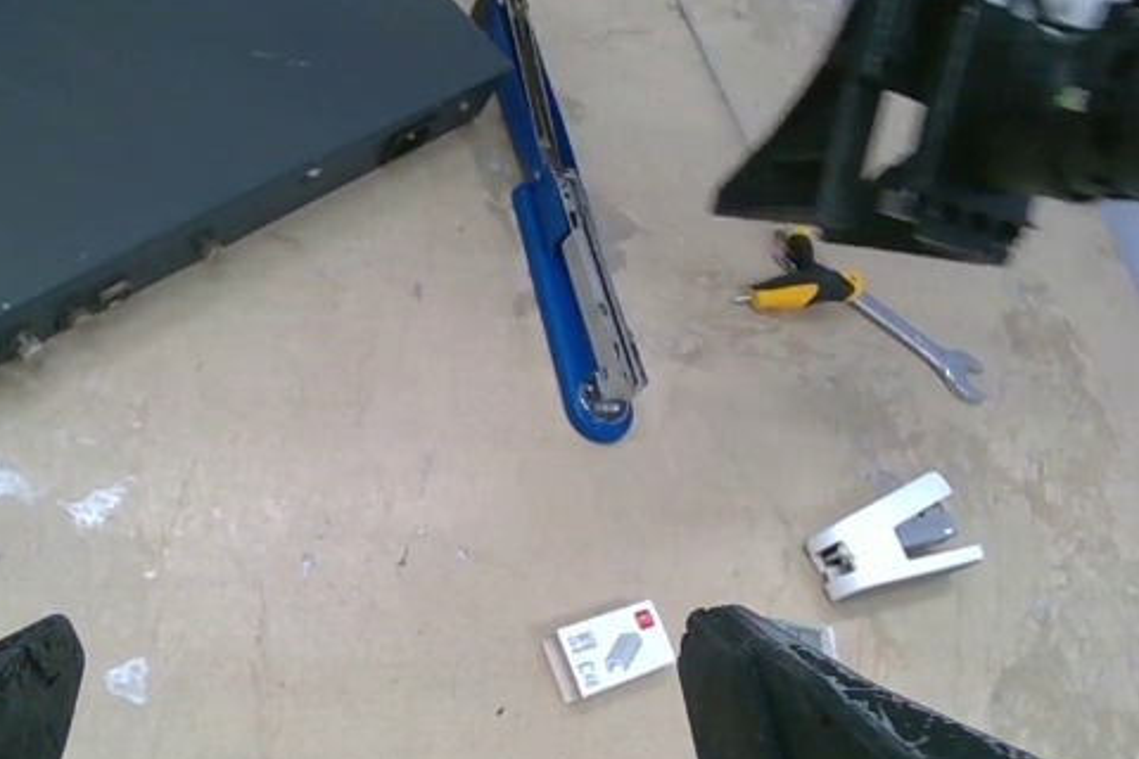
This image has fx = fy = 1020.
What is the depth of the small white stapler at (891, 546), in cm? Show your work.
Real size ≈ 4.2 cm
Opposite edges: (871, 506), (908, 580)
Size in pixels = √((908 − 871)² + (580 − 506)²) = 83 px
Depth = focal length × real size ÷ size in pixels = 1020 × 4.2 ÷ 83 = 51.6 cm
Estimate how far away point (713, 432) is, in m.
0.55
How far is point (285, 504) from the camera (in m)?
0.43
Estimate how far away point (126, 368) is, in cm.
42.6
